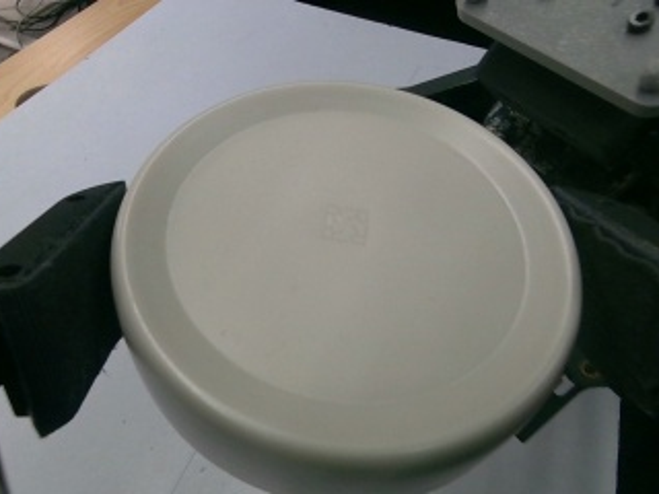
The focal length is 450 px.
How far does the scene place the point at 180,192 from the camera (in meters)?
0.081

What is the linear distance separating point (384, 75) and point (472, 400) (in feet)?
1.344

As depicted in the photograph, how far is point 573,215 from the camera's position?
3.40 inches

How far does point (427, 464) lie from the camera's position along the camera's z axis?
0.061 m

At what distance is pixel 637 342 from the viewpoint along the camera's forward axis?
0.075 meters

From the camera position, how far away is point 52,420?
0.069 metres

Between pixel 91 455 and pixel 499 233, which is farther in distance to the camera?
pixel 91 455

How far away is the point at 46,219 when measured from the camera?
7.7 cm

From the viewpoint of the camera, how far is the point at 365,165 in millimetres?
88

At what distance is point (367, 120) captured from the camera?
0.094 meters

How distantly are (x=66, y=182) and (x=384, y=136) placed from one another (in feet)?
1.041

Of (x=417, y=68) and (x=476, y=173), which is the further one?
(x=417, y=68)

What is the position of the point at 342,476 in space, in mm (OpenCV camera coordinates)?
(2, 31, 60)

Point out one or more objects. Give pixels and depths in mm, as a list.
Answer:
- white lid (344, 280): 76 mm

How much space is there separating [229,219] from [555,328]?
57mm

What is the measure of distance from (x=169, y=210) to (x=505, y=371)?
6.2 cm

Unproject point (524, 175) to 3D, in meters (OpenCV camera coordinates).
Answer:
(0.038, -0.014, 0.089)

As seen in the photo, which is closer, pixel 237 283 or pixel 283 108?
pixel 237 283
